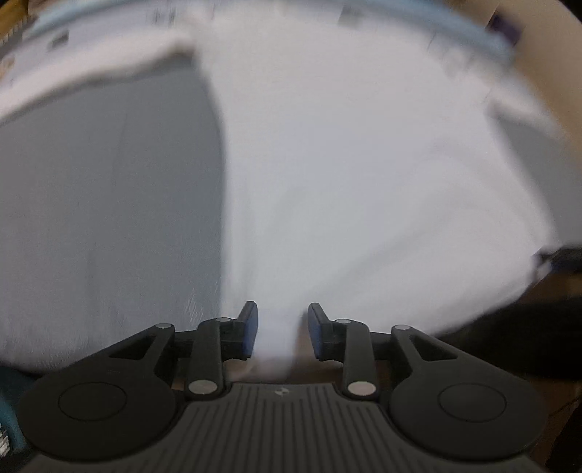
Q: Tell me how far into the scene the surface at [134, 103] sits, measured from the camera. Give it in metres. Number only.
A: 0.216
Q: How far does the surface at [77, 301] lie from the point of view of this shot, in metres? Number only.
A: 0.144
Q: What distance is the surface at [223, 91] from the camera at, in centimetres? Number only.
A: 23.9
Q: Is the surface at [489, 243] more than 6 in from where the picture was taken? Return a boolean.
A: True
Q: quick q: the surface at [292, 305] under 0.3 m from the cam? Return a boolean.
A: True
